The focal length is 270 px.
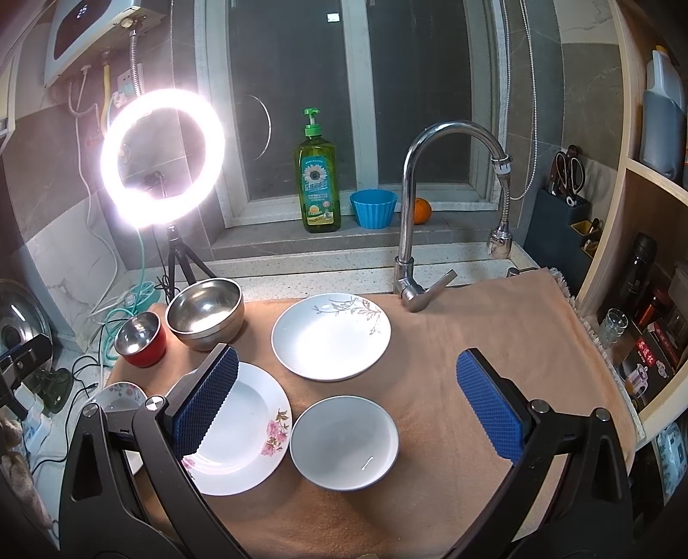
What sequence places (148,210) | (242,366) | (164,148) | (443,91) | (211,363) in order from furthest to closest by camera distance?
(443,91) > (164,148) > (148,210) > (242,366) > (211,363)

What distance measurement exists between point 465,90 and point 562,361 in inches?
26.67

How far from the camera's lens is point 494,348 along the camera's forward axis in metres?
0.360

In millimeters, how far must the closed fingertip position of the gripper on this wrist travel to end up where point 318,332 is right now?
305

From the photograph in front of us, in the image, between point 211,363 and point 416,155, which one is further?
point 416,155

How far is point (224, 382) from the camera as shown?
0.091 m

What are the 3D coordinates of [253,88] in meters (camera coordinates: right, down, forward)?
(-0.229, -0.454, 0.509)

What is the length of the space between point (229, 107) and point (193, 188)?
0.851 ft

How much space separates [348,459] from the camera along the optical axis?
24.0 centimetres

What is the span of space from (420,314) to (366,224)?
0.865ft

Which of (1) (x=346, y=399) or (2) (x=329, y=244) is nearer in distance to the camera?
(1) (x=346, y=399)

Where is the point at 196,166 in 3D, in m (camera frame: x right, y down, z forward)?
(-0.329, -0.234, 0.484)

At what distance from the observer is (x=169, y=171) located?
0.477 m

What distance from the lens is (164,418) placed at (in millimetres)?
58

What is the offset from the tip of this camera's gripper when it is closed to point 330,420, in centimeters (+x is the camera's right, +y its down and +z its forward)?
(-1.8, 12.7, 13.1)

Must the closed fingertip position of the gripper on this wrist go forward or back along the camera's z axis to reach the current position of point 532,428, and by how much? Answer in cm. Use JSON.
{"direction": "back", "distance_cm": 7.4}

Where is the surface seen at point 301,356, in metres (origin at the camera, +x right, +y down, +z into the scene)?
(-0.067, 0.127, 0.384)

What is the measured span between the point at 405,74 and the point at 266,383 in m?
0.705

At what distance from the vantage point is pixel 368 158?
2.011 feet

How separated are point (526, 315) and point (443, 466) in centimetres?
31.0

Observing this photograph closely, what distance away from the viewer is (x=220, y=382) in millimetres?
88

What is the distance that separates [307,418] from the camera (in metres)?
0.251

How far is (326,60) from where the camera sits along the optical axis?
0.480 m

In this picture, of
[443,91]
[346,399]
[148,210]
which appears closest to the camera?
[346,399]

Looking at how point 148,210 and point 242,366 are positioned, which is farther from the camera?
point 148,210

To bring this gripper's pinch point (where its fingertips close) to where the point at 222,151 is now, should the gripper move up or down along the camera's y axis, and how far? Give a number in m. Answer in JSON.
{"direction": "up", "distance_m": 0.266}

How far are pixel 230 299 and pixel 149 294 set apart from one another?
0.325m
